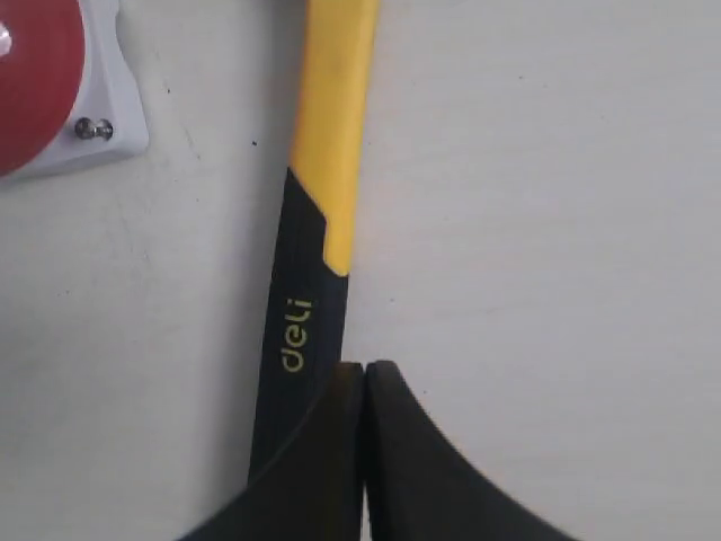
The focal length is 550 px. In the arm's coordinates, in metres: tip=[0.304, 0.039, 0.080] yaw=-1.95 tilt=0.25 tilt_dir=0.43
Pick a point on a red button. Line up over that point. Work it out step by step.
Red button: at (41, 30)
Where the gripper would land: (404, 290)
Error right in the picture ≈ -0.118 m
Error up in the picture ≈ 0.088 m
Picture right, in the arm's axes = (cos(yaw), sin(yaw)) = (cos(-1.95), sin(-1.95)) = (-0.370, -0.929)
Picture up, in the arm's axes = (-sin(yaw), cos(yaw)) = (0.929, -0.370)
Move = error right · picture right + error up · picture up = -0.118 · (-0.370, -0.929) + 0.088 · (0.929, -0.370) = (0.125, 0.077) m
Goal = tip + move = (0.304, 0.039) + (0.125, 0.077) = (0.429, 0.116) m
Distance to move = √(0.125² + 0.077²) = 0.147 m
Lined up before the move (within 0.02 m)? 0.147 ≥ 0.02, so no
